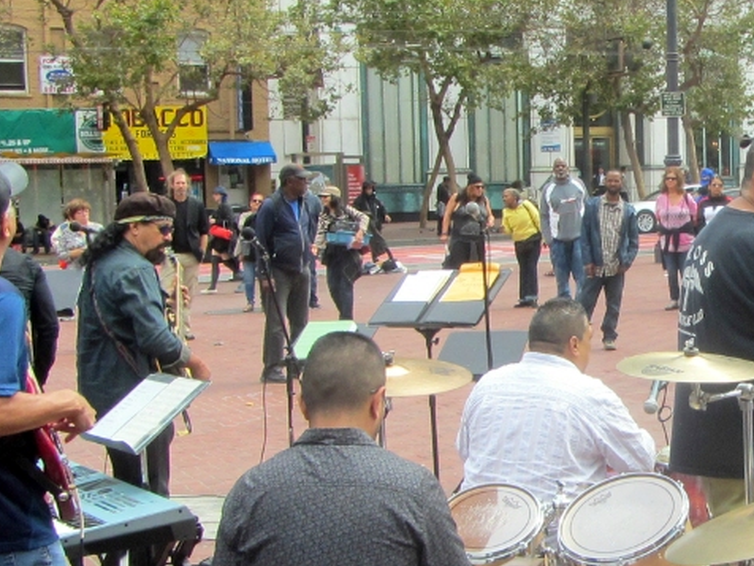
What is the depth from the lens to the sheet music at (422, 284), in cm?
761.7
